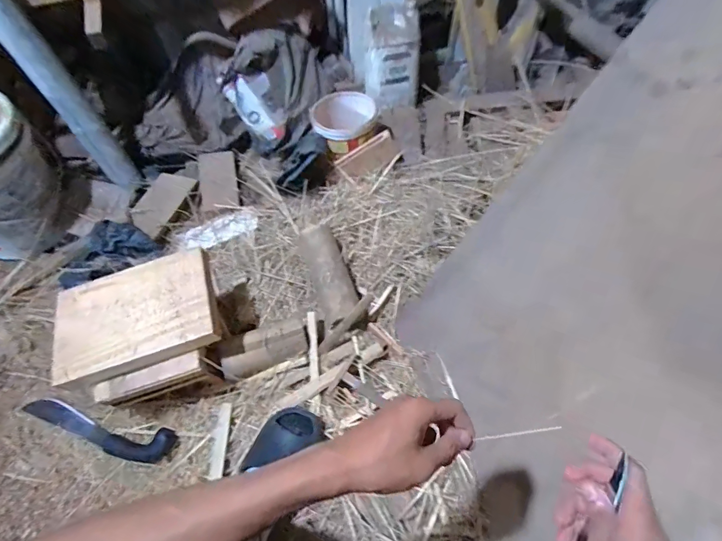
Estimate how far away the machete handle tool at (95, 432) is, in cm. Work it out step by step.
Edge pixels: (22, 408), (174, 447)
Actual size across the view ≈ 31.6 cm
Size in the image = √((174 - 22)² + (447 - 408)²) = 157 px
Focal length ≈ 390 px
Distance = focal length × actual size / size in the image = 390 × 31.6 / 157 = 78.5 cm
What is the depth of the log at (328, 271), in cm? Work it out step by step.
Edge pixels: (311, 226), (342, 319)
Actual size across the view ≈ 22.4 cm
Size in the image = √((342 - 311)² + (319 - 226)²) = 98 px
Distance = focal length × actual size / size in the image = 390 × 22.4 / 98 = 89.1 cm
